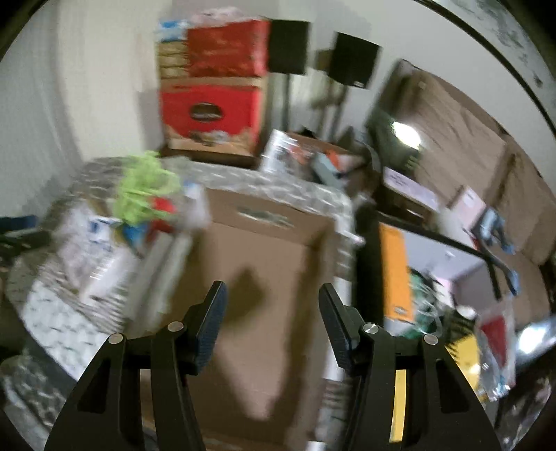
Guess how far point (173, 222) is from the lens.
[A] 226 millimetres
[B] 153 millimetres
A

Which lies at the greater depth: point (348, 164) or point (113, 137)?
[A] point (113, 137)
[B] point (348, 164)
B

Distance from camera to point (266, 63): does it exceed 1000 millimetres?
[A] No
[B] Yes
A

For this image, determine the depth of point (90, 274).
[A] 79 millimetres
[B] 169 millimetres
B

Depth of point (411, 84) from the viewer?
[A] 598 millimetres
[B] 344 millimetres
A

Camera distance of point (284, 177)?
[A] 845 millimetres
[B] 370 millimetres
[C] 1276 millimetres
[D] 559 millimetres
B

